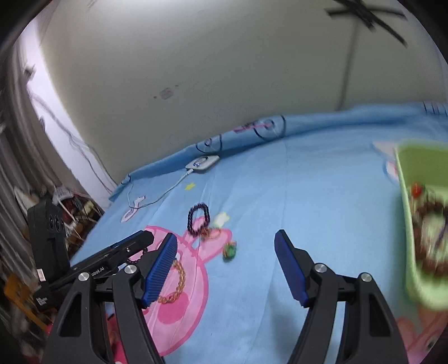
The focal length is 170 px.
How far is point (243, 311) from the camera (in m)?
0.133
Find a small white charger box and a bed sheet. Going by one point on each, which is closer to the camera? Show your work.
Small white charger box: pixel (203, 163), depth ≈ 41.4 cm
Bed sheet: pixel (318, 177), depth ≈ 21.7 cm
Compare the depths: 21.7 < 41.4
Closer: bed sheet
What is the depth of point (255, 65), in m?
0.273
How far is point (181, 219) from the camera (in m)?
0.293
